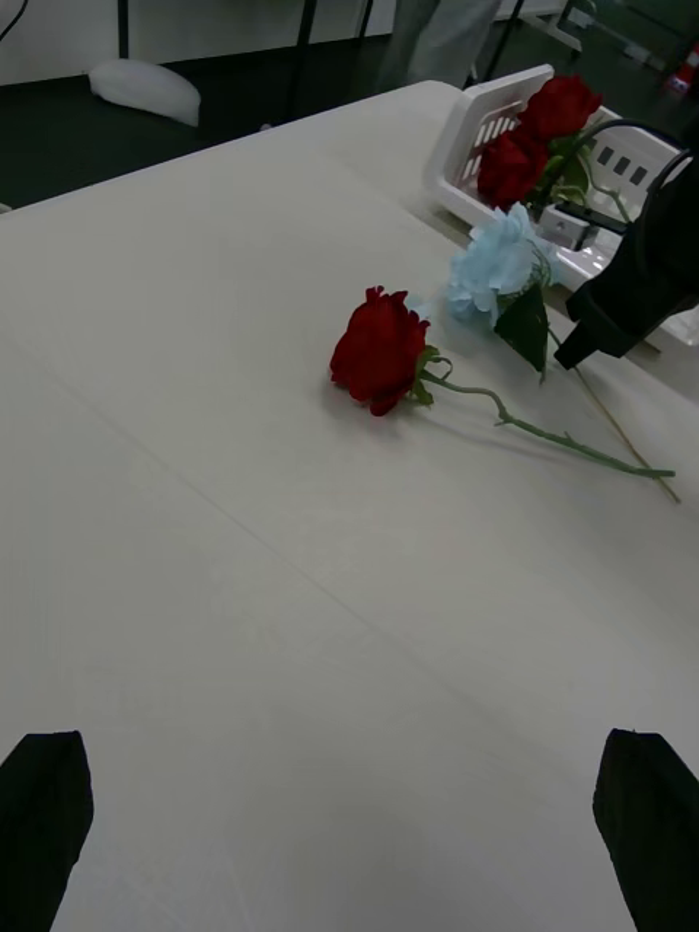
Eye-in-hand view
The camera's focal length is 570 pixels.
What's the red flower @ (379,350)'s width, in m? I'd estimate 0.057 metres.
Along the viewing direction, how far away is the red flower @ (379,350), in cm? Estimated at 40.7 centimetres.
